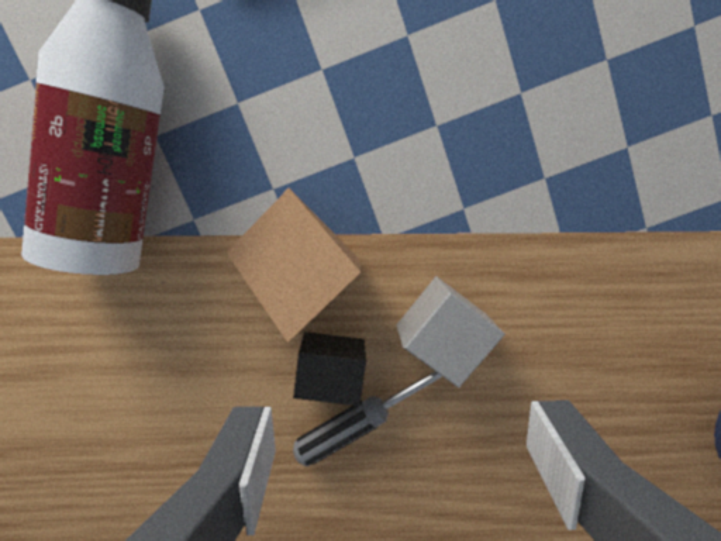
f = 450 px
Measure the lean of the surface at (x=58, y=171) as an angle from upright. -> 87°.
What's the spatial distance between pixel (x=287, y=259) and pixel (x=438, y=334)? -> 86 mm.
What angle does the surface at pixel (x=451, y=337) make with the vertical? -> 90°.
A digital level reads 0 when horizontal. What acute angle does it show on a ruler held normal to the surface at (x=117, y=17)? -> 47°.
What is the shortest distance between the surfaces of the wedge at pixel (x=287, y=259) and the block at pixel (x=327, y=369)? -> 9 mm.
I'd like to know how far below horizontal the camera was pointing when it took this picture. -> 78°.
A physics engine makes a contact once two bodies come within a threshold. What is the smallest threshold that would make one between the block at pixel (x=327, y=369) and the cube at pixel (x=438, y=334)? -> 20 mm.
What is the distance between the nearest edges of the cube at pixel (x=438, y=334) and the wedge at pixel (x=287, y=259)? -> 41 mm.
